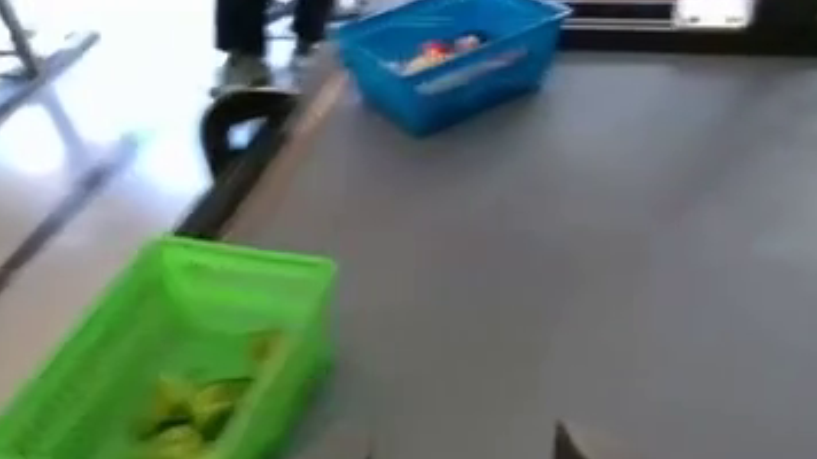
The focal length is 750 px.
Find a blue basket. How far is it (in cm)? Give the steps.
Position in the image: (489, 74)
Edge pixels: (360, 89), (567, 13)
Span in the image = √((567 - 360)² + (89 - 13)²) = 221 px
Actual span ≈ 16.6 cm
Distance from the camera = focal length · actual span / span in the image = 750 · 16.6 / 221 = 56.3 cm
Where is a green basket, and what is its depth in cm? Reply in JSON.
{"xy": [198, 290], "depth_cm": 41.6}
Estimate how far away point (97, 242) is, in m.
2.069
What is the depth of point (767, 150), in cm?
49.6
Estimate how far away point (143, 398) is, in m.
0.391
